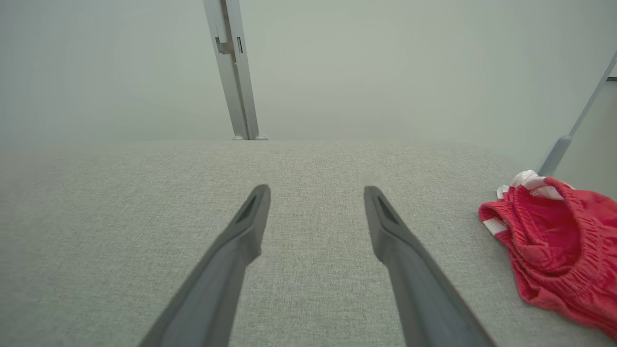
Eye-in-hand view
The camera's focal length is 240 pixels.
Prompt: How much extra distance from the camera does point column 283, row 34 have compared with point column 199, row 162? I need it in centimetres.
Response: 22.1 cm.

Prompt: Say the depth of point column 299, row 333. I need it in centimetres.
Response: 16.2 cm.

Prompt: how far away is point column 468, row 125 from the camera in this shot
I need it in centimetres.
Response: 67.2 cm.

